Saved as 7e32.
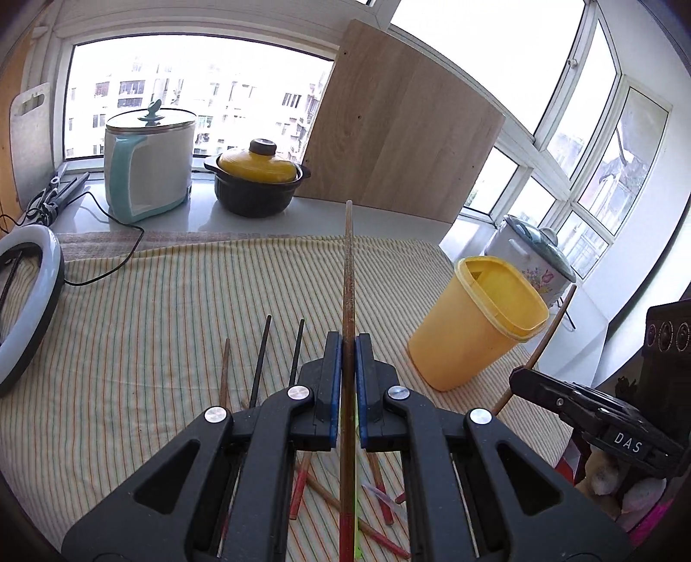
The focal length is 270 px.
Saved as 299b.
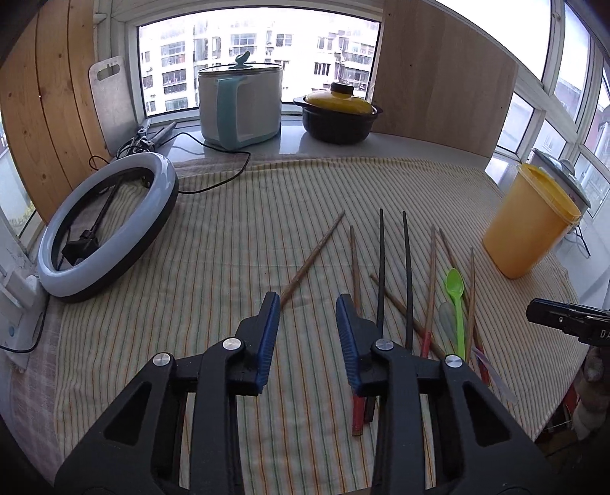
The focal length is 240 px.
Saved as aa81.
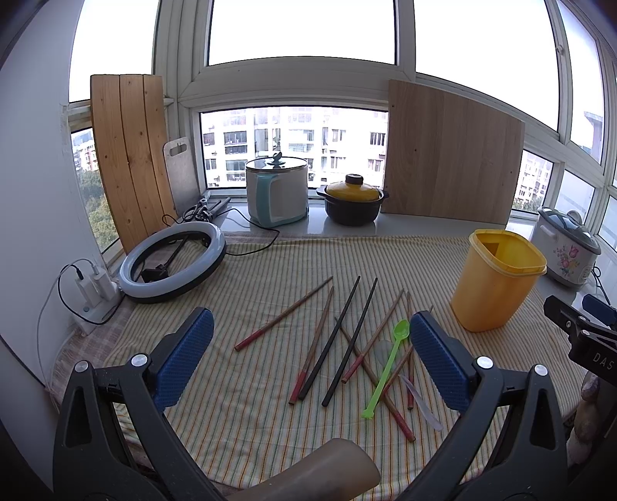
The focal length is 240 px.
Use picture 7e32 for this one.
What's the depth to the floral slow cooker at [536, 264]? ~50.5 cm.
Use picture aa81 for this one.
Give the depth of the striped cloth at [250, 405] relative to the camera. ~22.4 cm.
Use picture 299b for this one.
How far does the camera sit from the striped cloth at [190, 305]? ~18.8 cm.
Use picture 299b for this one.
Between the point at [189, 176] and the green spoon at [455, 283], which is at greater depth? The point at [189, 176].
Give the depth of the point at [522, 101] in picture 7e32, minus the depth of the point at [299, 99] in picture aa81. 10.3 cm.
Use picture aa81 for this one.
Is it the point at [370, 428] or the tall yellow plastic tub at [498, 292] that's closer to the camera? The point at [370, 428].
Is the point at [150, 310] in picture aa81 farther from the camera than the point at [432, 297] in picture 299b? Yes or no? Yes.
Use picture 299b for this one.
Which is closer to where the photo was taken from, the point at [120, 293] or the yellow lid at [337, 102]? The point at [120, 293].
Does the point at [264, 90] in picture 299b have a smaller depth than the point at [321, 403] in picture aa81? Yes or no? No.
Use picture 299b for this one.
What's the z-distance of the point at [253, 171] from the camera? ~33.3 cm.
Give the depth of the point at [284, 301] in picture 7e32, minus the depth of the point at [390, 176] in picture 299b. -5.5 cm.
